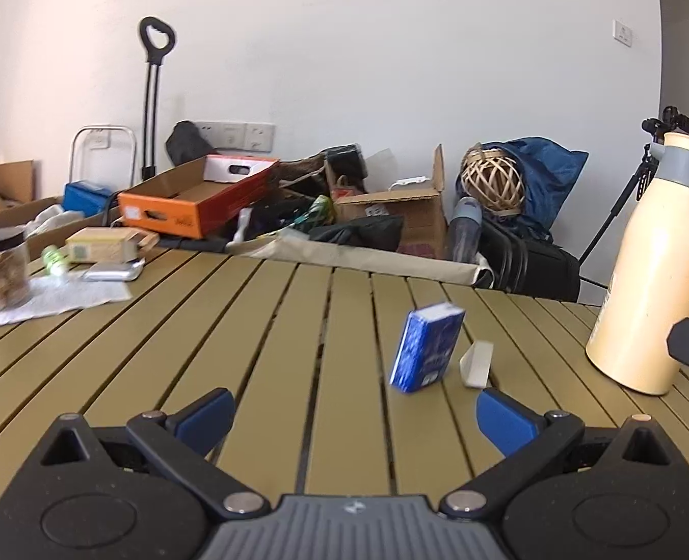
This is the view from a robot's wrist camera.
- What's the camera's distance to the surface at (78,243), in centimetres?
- 50.4 centimetres.
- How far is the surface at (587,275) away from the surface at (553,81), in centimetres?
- 68.1 centimetres.
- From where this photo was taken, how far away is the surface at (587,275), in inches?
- 45.1 inches.
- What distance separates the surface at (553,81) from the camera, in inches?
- 39.0 inches.
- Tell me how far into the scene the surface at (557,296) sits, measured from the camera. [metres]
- 0.811 metres.
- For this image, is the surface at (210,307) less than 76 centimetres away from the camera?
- Yes.
